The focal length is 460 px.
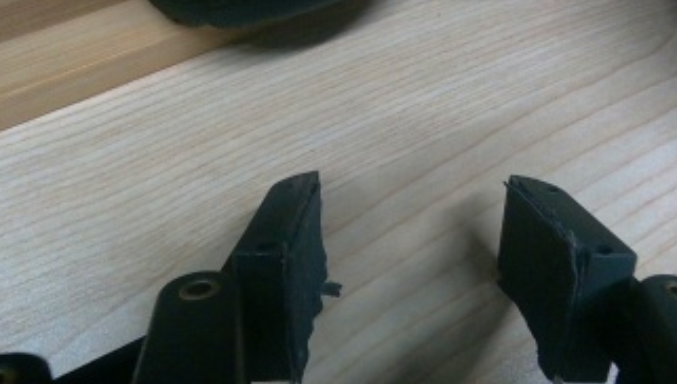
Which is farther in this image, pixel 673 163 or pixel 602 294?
pixel 673 163

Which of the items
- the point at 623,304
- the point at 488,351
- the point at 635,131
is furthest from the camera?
the point at 635,131

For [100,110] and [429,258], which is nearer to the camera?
[429,258]

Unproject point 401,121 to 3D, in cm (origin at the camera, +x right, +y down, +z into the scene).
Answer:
(1.8, -2.0, 12.8)

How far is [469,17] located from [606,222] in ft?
0.254

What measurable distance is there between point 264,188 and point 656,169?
0.344ft

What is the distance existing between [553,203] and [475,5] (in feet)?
0.310

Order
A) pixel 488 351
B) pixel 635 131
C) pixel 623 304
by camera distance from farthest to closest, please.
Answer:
1. pixel 635 131
2. pixel 488 351
3. pixel 623 304

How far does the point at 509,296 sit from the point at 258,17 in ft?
0.298

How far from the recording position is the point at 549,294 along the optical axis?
0.243 ft

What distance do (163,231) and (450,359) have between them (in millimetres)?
74

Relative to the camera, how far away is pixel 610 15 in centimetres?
14.4

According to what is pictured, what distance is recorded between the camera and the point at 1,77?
0.131 m

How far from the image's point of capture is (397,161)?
0.400 ft

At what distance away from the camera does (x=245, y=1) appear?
0.113 meters

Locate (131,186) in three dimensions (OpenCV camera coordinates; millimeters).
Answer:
(-53, -1, 122)

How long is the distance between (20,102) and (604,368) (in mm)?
153

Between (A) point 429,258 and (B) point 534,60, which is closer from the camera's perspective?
(A) point 429,258

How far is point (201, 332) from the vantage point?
0.061 meters

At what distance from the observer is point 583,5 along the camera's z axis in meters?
0.147

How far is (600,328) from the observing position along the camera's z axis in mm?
69

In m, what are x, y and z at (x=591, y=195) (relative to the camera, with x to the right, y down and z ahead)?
(0.066, 0.001, 0.114)

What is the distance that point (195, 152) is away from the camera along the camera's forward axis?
12.6 centimetres
